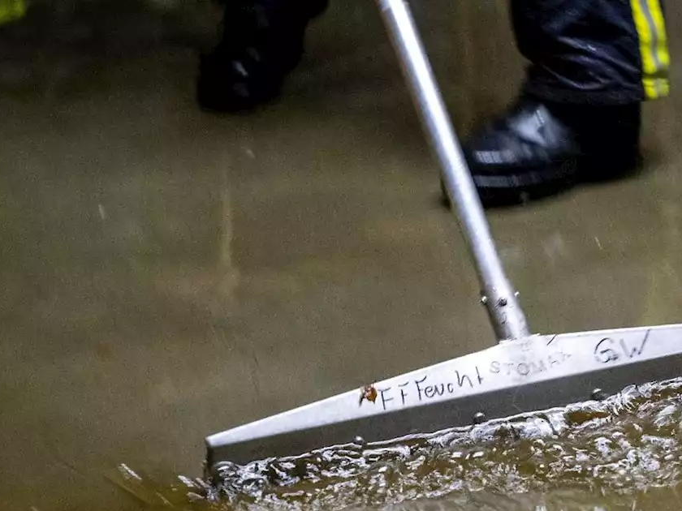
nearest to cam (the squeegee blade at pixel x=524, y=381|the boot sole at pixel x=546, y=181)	The squeegee blade
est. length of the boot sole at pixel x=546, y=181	0.28 metres
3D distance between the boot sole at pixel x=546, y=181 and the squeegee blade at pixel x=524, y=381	0.56 metres
